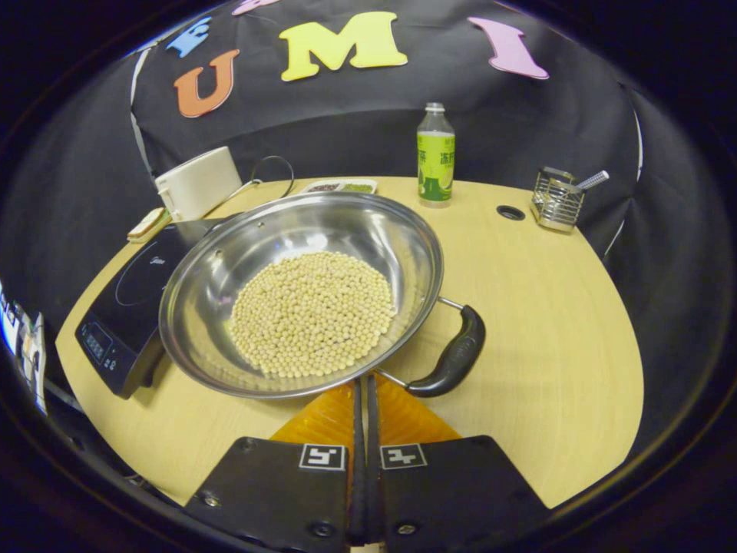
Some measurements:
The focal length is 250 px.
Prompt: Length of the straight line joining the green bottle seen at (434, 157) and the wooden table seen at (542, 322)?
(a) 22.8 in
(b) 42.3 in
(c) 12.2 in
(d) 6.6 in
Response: c

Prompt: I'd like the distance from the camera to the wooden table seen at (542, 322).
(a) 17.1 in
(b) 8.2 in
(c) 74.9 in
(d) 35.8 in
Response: b

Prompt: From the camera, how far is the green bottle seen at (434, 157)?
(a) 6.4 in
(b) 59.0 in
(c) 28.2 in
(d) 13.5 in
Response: d

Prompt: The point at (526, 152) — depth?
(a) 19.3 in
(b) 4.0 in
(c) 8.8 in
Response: a

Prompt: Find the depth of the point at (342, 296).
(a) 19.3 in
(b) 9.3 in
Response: b

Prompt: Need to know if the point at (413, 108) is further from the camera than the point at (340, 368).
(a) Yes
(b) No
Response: a

